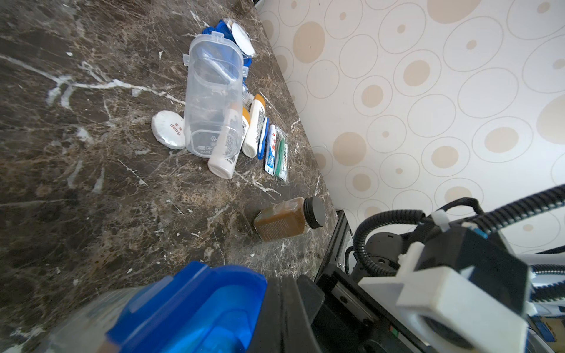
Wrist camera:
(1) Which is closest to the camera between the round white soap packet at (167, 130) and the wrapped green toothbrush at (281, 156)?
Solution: The round white soap packet
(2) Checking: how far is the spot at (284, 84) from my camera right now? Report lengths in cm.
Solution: 60.1 centimetres
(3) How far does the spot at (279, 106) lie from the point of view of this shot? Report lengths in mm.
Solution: 533 millimetres
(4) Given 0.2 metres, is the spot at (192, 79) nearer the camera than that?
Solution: No
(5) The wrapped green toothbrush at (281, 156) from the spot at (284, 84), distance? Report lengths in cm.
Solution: 28.2 centimetres
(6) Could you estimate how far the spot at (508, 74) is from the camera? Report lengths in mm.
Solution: 455 millimetres
